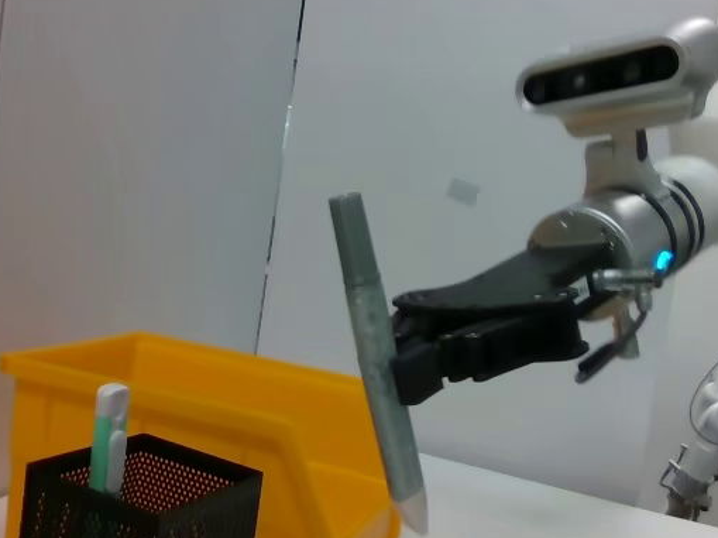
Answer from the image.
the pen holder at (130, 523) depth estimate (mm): 324
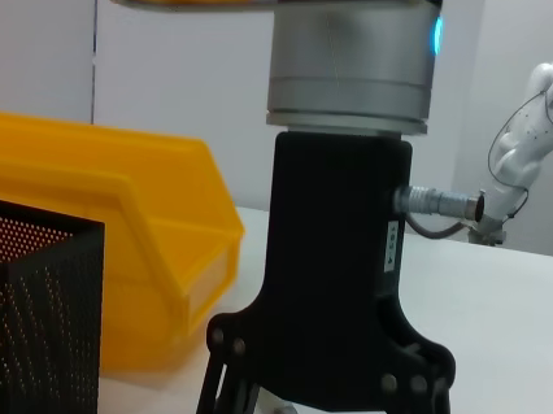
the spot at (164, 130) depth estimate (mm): 863
